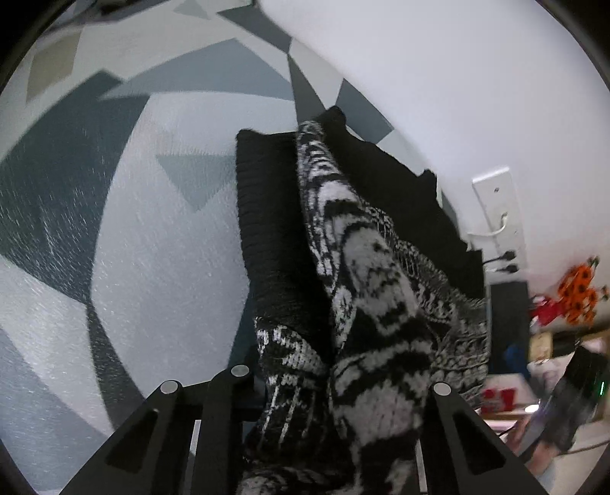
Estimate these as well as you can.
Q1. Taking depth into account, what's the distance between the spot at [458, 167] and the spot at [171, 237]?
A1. About 46.2 cm, straight-line.

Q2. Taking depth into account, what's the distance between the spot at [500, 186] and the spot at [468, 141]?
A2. About 13.6 cm, straight-line.

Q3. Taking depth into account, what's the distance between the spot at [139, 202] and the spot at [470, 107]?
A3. About 42.3 cm, straight-line.

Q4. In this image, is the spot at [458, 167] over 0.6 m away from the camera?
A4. no

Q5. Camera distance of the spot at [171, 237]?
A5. Depth: 11.8 cm.

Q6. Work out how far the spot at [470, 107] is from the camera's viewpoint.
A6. The camera is 23.0 cm from the spot at [470, 107].

